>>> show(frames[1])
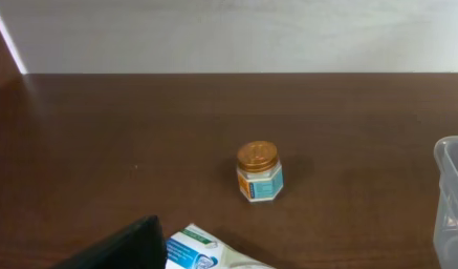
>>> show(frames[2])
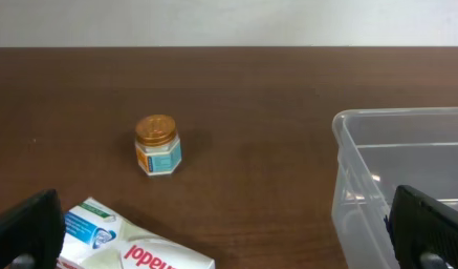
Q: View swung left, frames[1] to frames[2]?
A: no
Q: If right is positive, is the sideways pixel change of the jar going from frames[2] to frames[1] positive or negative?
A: positive
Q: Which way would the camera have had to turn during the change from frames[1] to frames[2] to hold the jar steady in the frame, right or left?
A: left
